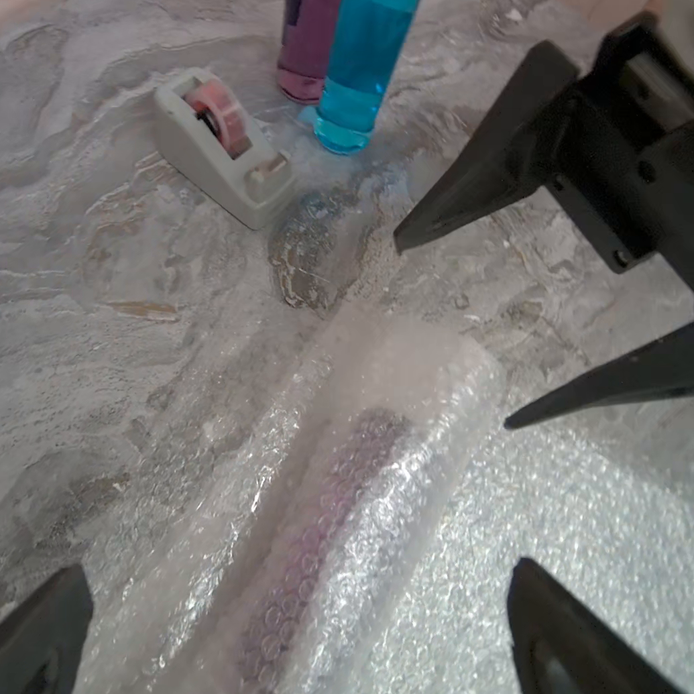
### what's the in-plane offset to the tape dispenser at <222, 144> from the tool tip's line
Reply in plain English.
5.4 cm left and 5.0 cm up, then it's aligned.

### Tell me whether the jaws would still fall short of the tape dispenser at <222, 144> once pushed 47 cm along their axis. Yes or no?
No

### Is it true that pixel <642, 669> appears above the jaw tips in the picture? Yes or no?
No.

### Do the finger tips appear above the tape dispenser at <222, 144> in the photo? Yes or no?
No.

